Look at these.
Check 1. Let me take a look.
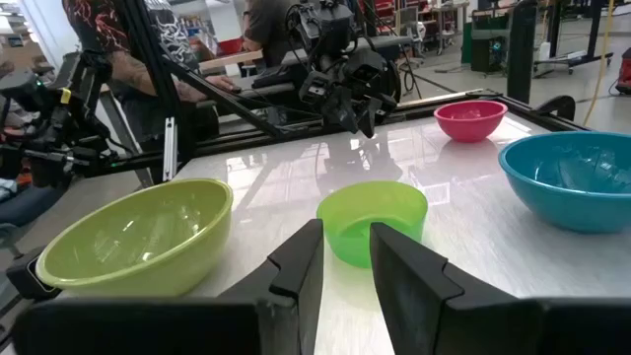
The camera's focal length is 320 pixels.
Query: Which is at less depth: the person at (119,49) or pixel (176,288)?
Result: It looks like pixel (176,288) is nearer.
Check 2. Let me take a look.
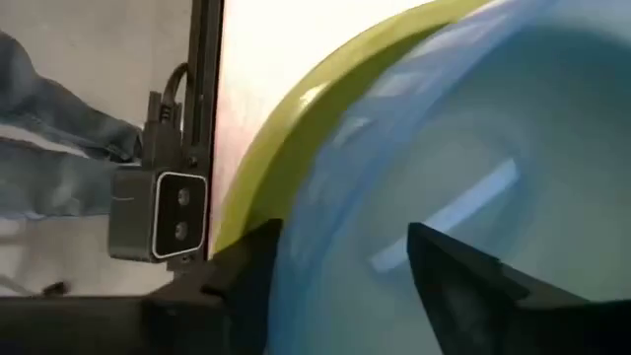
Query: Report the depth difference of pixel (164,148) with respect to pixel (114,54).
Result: Approximately -0.929 meters.
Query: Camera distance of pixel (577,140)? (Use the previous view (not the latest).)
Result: It's roughly 0.373 meters from the lens.
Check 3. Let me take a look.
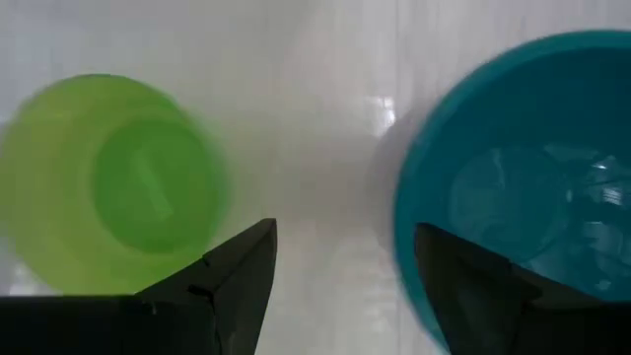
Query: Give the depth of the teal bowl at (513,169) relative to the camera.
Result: Looks like 0.193 meters.
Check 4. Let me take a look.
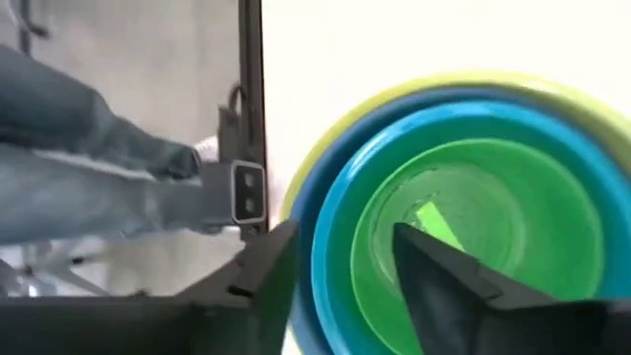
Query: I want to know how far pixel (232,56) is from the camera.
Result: That's 1.166 meters.
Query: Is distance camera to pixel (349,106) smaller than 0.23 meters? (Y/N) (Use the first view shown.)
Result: N
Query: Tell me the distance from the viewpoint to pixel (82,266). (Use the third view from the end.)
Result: I'd say 1.129 meters.
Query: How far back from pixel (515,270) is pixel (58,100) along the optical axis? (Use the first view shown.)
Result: 0.380 meters farther.
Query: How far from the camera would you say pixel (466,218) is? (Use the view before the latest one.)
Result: I'd estimate 0.195 meters.
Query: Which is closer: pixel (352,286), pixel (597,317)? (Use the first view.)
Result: Pixel (597,317) is nearer the lens.
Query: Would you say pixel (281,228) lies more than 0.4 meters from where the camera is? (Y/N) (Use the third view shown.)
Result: N
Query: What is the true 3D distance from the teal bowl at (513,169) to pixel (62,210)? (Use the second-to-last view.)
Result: About 0.295 meters, straight-line.
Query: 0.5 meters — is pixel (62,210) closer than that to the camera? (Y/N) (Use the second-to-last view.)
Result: Y
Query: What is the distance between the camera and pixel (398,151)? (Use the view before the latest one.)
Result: I'd estimate 0.210 meters.
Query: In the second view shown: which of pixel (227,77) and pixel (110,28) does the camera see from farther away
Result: Pixel (110,28), I'd say.
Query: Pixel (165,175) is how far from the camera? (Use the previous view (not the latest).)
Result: Pixel (165,175) sits about 0.215 meters away.
